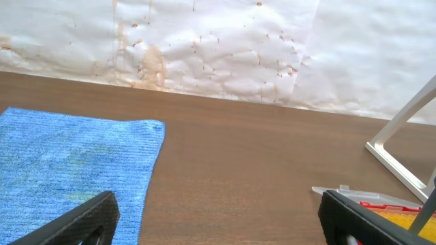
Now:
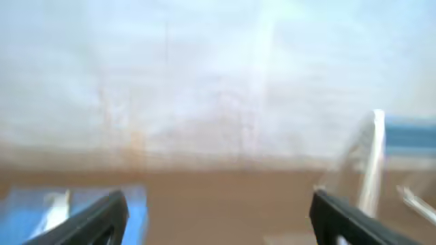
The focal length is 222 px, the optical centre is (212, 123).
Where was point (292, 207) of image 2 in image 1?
[340, 153]
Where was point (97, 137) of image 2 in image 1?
[107, 56]
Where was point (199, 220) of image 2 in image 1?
[226, 153]
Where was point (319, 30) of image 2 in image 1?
out of view
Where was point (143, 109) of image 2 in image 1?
[163, 24]
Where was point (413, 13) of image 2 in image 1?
out of view
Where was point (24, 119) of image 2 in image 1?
[23, 24]
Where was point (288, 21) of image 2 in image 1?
out of view
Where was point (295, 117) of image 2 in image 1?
[350, 52]
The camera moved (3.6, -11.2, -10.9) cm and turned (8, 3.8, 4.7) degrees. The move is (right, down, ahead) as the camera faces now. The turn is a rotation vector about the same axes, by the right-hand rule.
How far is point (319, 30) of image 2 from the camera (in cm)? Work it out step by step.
Same point in image 1: out of view, so can't triangulate
Depth ~ 63.5 cm
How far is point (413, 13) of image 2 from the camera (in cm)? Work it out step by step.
Same point in image 1: out of view, so can't triangulate
Depth ~ 65.0 cm
